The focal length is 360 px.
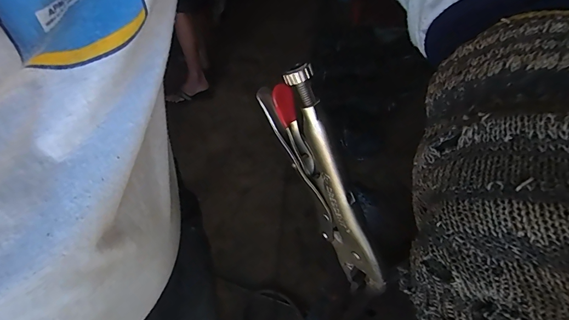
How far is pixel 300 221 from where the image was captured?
1.421 m

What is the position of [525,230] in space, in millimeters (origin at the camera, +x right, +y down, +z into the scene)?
(81, 24, 120)

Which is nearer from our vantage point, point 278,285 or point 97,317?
point 97,317

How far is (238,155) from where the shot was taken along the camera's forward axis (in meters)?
1.653

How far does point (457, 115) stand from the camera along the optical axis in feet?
0.547

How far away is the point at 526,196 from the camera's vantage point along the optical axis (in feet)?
0.401

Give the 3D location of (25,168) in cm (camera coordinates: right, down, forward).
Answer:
(-13.0, 0.4, 18.0)

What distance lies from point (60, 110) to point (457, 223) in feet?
0.624

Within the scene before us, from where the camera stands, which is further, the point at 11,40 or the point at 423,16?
the point at 423,16

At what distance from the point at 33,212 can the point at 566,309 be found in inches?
8.91

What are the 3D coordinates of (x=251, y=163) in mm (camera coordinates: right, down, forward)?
(-149, 14, 1629)

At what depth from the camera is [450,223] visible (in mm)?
136

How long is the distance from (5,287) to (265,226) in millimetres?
1261

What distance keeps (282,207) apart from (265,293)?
381 mm

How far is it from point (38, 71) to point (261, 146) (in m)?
1.528

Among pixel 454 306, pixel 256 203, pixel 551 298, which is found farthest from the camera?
pixel 256 203

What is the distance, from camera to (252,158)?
1646 millimetres

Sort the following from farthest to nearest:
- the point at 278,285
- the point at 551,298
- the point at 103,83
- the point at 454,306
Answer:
1. the point at 278,285
2. the point at 103,83
3. the point at 454,306
4. the point at 551,298

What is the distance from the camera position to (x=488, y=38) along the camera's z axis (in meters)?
0.162

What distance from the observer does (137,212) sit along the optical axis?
0.751 ft

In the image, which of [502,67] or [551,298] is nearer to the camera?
[551,298]

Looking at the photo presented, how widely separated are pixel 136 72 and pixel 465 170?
173 millimetres

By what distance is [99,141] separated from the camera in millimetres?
195
